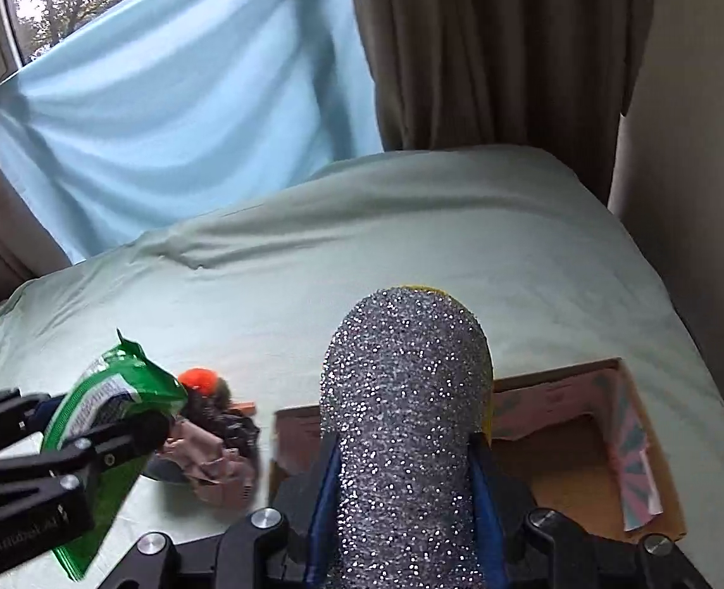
Find the wipes pack and give the pixel.

[110, 402]

Is the separation between point [591, 276] and the camera under 22 centimetres? Reply YES or NO.

NO

